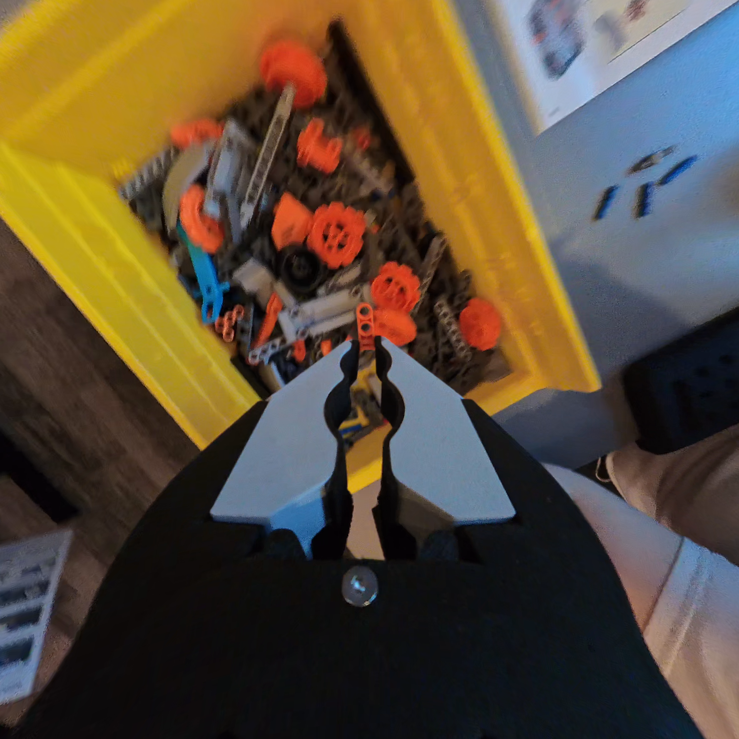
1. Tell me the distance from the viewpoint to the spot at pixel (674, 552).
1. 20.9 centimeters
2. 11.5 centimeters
1.
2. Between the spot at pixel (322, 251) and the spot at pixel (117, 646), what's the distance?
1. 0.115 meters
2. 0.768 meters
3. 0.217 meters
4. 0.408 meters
3.
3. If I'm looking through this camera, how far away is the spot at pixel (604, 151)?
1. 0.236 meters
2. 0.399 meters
1.
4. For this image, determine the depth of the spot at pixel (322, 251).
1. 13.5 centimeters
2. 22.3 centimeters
2.
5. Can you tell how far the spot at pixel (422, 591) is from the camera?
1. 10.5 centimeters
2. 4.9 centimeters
2.
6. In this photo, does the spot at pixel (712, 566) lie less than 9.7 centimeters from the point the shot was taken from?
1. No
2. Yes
1.
